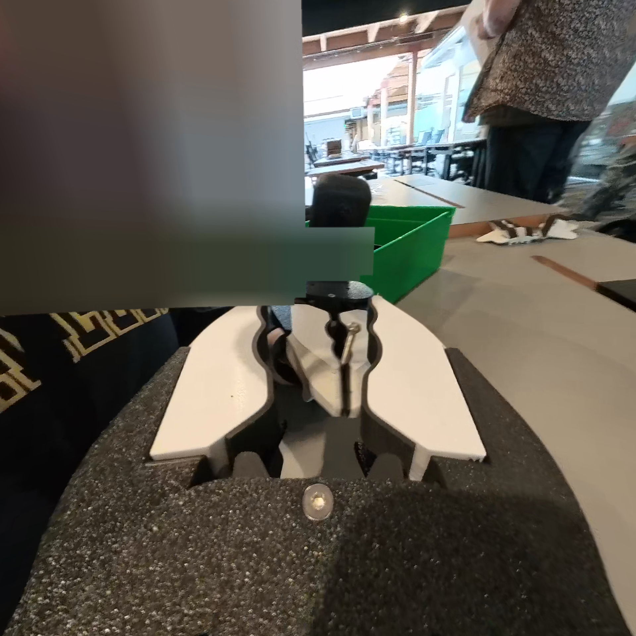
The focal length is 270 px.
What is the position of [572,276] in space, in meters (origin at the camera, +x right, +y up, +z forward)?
(0.386, 0.062, 0.404)

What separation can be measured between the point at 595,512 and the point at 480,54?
59.88 inches

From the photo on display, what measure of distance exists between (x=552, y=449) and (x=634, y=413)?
0.08 metres

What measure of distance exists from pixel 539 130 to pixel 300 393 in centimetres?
143.6

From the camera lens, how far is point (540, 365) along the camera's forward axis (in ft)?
0.87

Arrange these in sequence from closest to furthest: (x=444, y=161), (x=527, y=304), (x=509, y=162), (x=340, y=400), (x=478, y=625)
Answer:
(x=478, y=625), (x=340, y=400), (x=527, y=304), (x=509, y=162), (x=444, y=161)

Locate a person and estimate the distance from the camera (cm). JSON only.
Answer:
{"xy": [537, 86], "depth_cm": 95.7}

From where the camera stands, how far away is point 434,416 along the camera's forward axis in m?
0.07

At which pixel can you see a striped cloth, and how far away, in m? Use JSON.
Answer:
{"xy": [526, 232], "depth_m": 0.526}

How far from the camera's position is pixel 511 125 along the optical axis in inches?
42.38

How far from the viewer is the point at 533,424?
215mm

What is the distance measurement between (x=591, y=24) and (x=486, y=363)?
1.33 meters

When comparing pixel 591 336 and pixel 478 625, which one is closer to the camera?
pixel 478 625

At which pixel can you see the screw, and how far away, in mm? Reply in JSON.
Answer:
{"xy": [348, 344], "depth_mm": 153}

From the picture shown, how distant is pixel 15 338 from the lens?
0.14 metres

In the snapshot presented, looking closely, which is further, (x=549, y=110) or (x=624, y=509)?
(x=549, y=110)

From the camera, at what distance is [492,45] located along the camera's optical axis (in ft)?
3.25

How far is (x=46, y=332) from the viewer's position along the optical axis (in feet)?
0.48

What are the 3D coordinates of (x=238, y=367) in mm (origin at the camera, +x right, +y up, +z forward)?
(-25, -15, 83)

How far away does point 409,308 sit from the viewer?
389 mm
